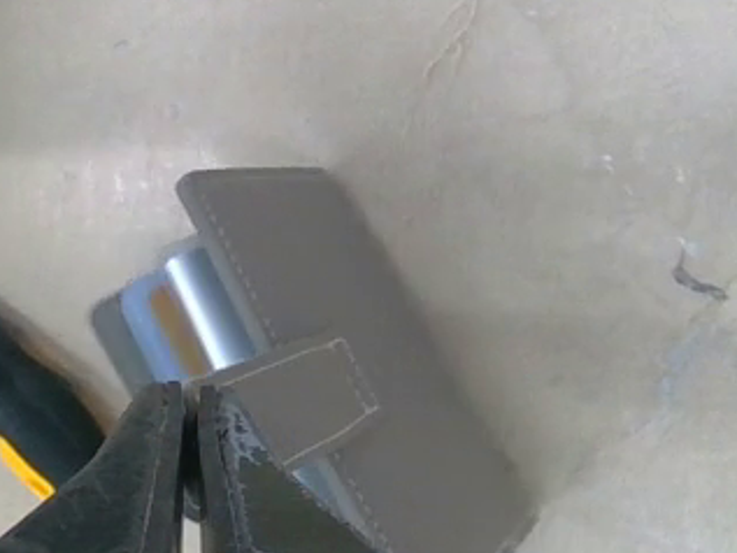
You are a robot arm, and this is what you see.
Give me the depth of the surface at column 63, row 119. No need to be exact. Tell me briefly.
The depth is 308 mm.
Give me the depth of the surface at column 461, row 303. No need to be exact. Tell me briefly.
The depth is 274 mm.
Give me the depth of the surface at column 333, row 428. No need to be exact. Tell me briefly.
The depth is 207 mm.
